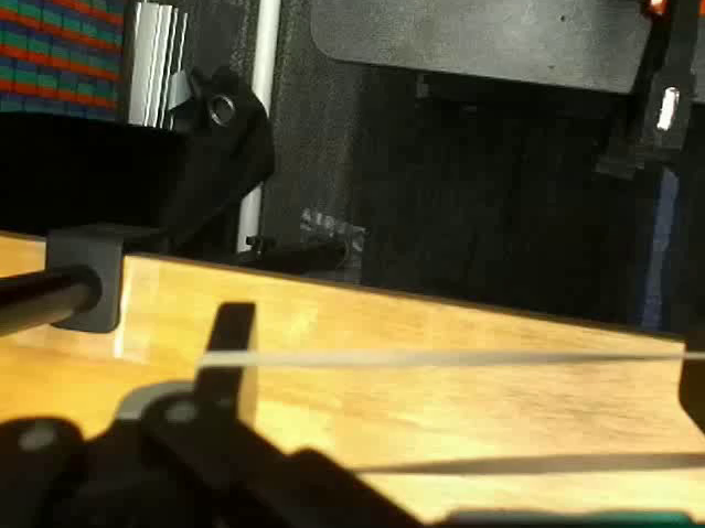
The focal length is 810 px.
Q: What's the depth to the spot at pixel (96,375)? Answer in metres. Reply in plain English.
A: The depth of the spot at pixel (96,375) is 0.477m.
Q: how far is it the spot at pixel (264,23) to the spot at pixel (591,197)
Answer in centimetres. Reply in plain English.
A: The vector from the spot at pixel (264,23) to the spot at pixel (591,197) has a length of 55.4cm.
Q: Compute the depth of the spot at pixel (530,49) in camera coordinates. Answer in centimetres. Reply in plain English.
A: The spot at pixel (530,49) sits 52.7cm from the camera.
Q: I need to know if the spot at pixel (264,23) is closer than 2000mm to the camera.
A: yes
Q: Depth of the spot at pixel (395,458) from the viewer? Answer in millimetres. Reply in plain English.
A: The spot at pixel (395,458) appears at a camera distance of 447mm.
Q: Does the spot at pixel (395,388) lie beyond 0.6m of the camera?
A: no
